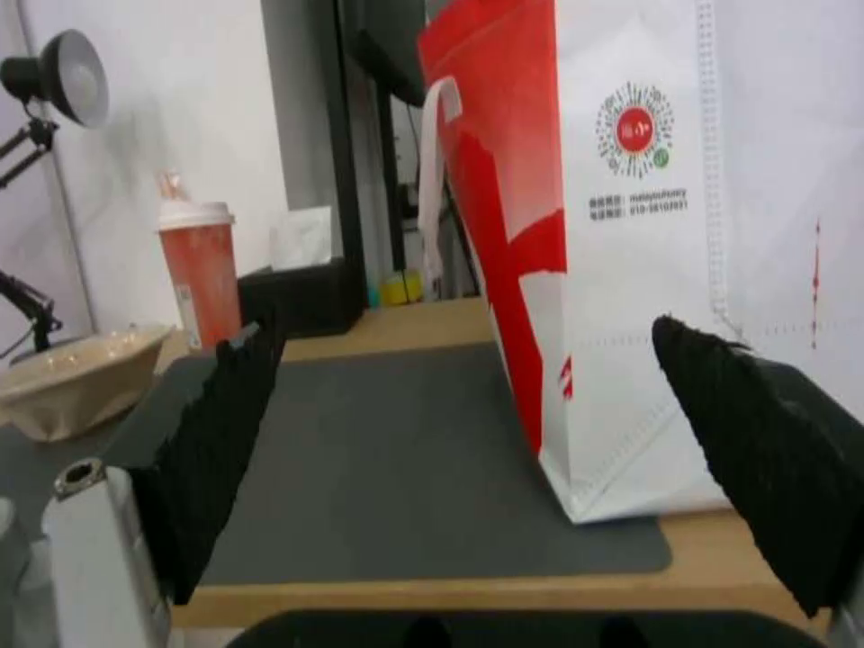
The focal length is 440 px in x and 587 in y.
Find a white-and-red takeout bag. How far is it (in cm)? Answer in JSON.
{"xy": [648, 244], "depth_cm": 27.4}
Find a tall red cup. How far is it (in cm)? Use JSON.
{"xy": [199, 274], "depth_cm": 50.0}
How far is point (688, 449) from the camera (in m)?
0.291
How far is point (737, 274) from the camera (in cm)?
26.8
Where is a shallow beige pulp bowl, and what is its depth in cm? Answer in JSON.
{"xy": [77, 379], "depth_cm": 50.7}
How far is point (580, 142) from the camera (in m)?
0.274
